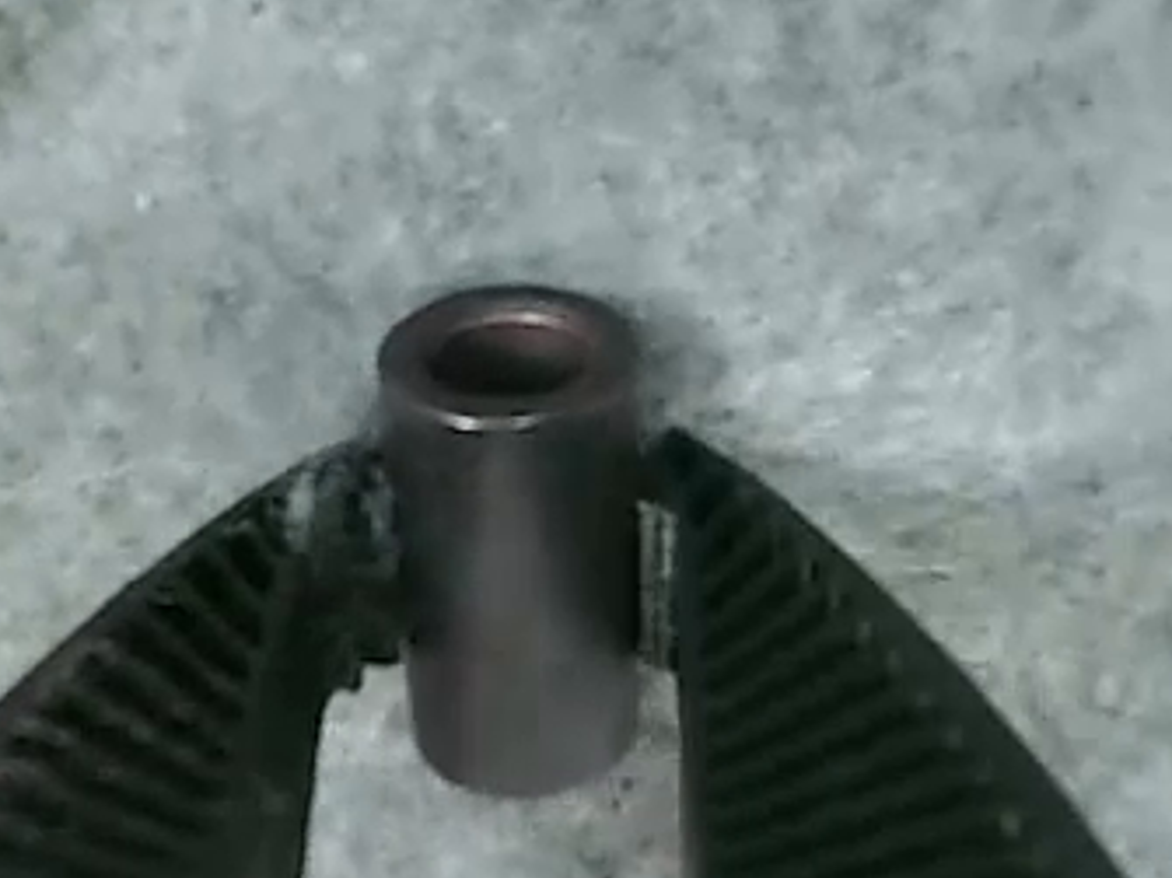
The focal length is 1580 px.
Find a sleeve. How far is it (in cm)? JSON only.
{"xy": [512, 554], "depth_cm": 10.6}
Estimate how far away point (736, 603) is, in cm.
10.3
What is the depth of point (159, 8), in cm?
10.4
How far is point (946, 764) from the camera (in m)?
0.090
